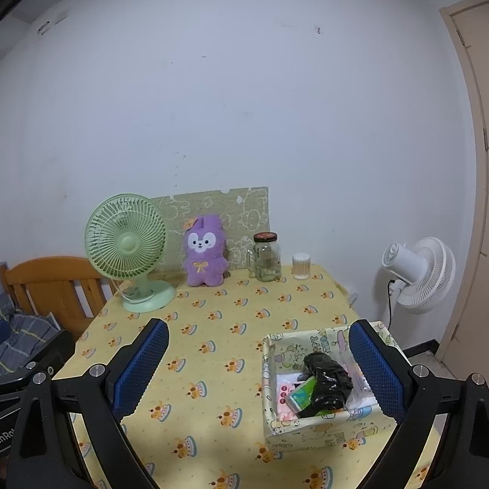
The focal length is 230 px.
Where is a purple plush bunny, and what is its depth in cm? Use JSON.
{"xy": [205, 257], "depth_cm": 68.6}
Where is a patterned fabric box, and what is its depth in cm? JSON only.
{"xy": [320, 425], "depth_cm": 19.0}
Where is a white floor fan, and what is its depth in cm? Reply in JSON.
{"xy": [420, 274], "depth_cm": 65.9}
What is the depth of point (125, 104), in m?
0.58
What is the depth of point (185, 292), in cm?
67.9
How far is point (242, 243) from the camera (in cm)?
79.1
